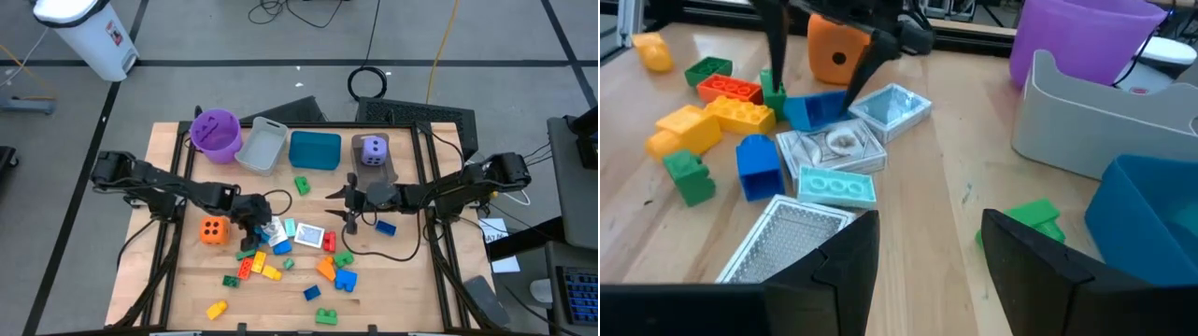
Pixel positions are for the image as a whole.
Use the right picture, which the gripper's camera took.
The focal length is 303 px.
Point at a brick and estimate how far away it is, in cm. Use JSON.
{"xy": [810, 110], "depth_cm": 30.1}
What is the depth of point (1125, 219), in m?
0.23
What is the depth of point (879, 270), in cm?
22.4
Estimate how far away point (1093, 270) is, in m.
0.06
